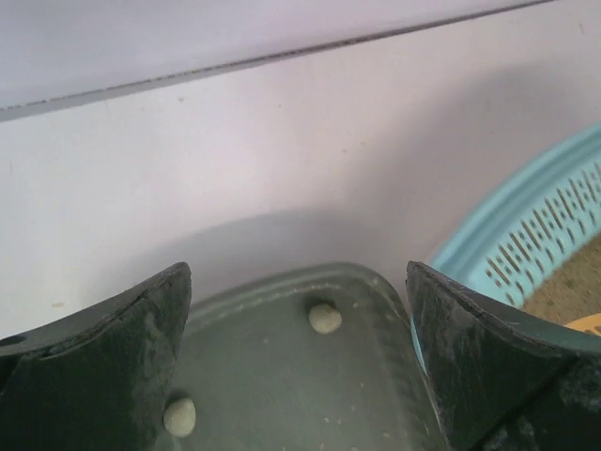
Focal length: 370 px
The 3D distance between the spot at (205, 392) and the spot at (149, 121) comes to 276 millimeters.
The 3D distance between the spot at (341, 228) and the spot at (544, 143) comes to 269 millimeters.
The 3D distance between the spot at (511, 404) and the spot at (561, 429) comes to 11 millimeters.
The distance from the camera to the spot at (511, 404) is 76 millimeters.
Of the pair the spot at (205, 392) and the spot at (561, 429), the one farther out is the spot at (205, 392).
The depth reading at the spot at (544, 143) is 429 millimeters.
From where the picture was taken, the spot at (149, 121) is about 373 millimeters away.
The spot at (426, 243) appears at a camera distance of 399 millimeters.
